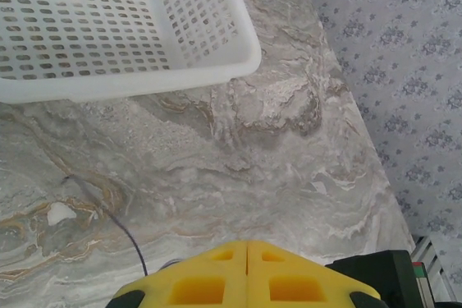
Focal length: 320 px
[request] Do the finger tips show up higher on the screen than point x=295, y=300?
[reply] yes
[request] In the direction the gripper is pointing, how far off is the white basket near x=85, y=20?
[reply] about 28.1 cm
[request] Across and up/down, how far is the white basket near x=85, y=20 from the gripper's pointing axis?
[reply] left by 16.7 cm, then up by 3.9 cm
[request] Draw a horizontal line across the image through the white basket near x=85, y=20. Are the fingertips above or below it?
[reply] below
